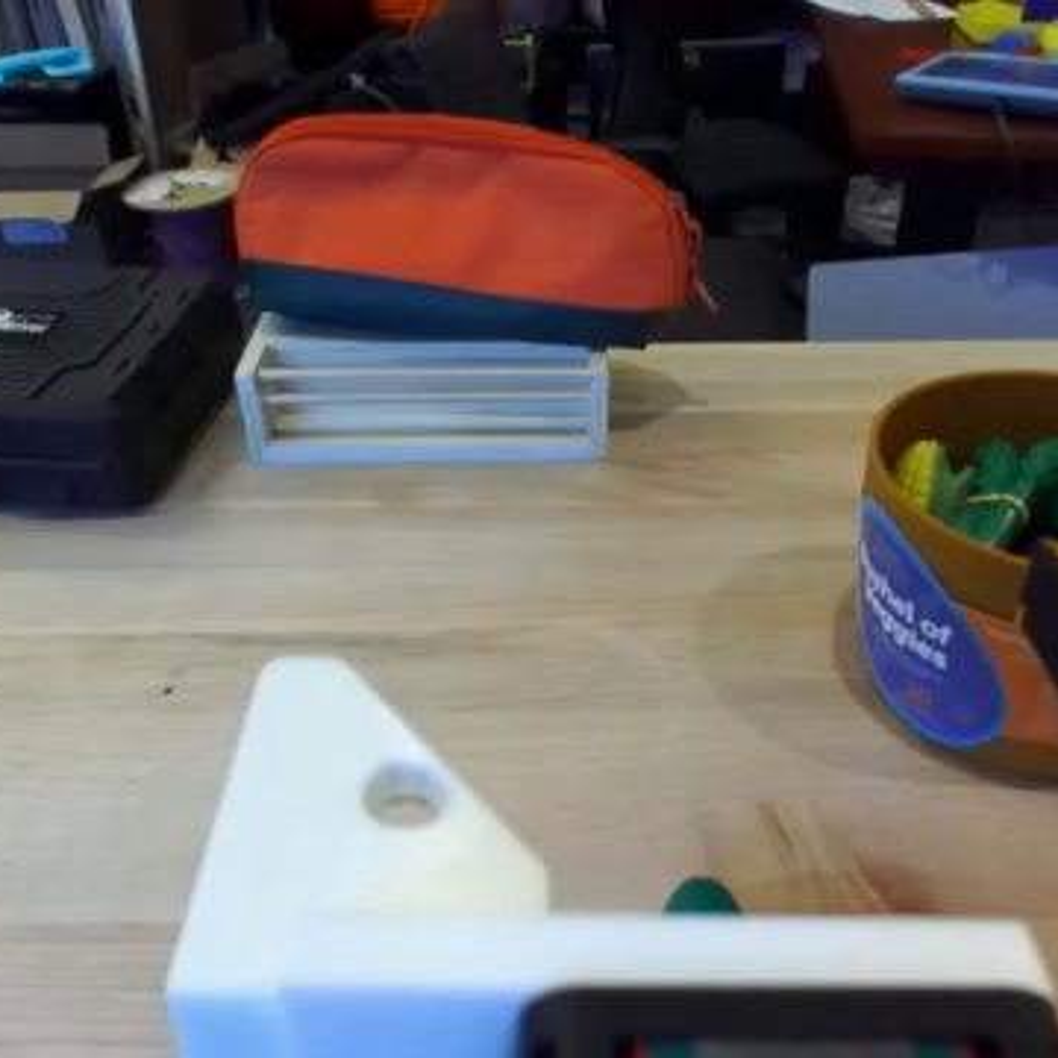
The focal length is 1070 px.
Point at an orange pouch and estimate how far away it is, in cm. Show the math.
Position in the image: (436, 224)
Edges: (235, 215), (696, 240)
Size in the image = sqrt((696 - 235)**2 + (240 - 215)**2) = 462 px
Actual size ~ 23.0 cm
Distance from the camera = focal length * actual size / size in the image = 1070 * 23.0 / 462 = 53.3 cm
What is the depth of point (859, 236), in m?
2.705
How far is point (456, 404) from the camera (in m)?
0.542
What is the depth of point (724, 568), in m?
0.479
